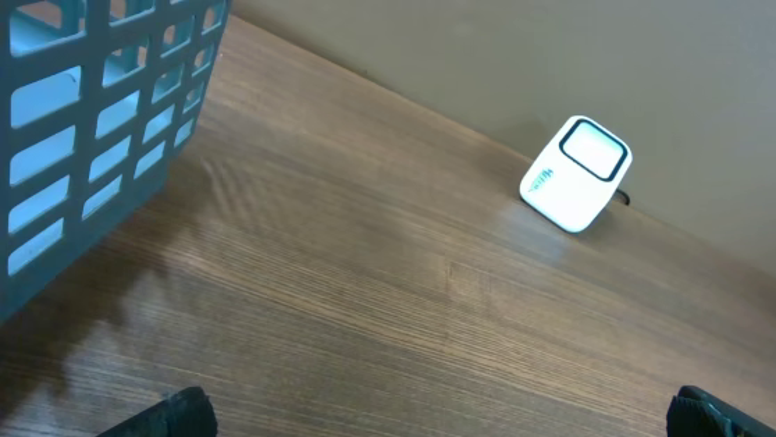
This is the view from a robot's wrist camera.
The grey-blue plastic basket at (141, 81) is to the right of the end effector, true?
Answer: No.
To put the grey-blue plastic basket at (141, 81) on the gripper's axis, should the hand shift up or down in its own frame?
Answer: Go up.
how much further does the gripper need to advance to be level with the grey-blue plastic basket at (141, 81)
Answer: That'd be 0.118 m.
